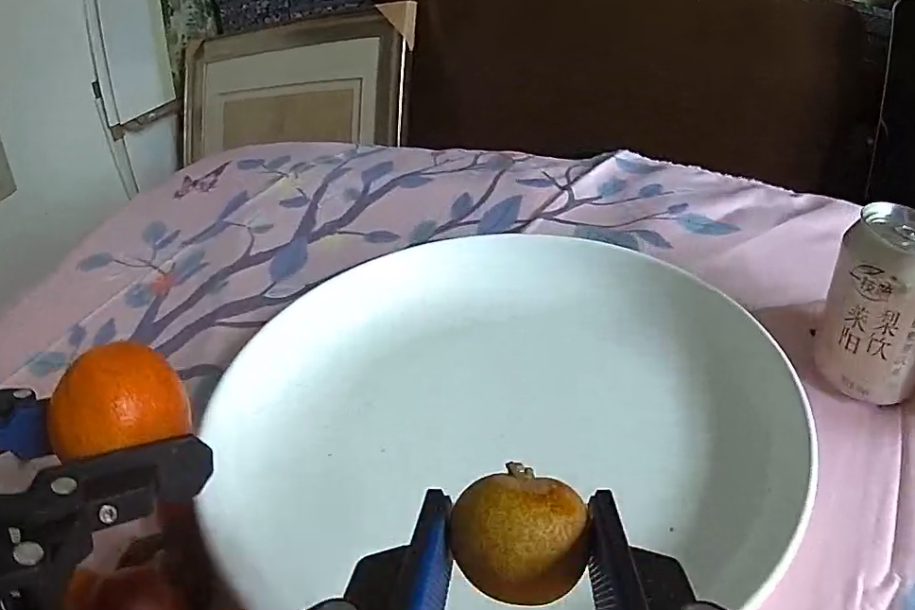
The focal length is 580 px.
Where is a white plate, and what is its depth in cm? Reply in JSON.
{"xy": [593, 362], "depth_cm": 28.9}
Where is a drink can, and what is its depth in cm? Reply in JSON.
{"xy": [892, 290], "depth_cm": 22.4}
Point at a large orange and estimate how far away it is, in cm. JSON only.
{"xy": [120, 392], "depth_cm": 13.2}
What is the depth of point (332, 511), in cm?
22.6
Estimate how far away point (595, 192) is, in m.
0.435
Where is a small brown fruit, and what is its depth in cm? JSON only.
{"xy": [519, 525], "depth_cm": 10.7}
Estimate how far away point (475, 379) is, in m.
0.285
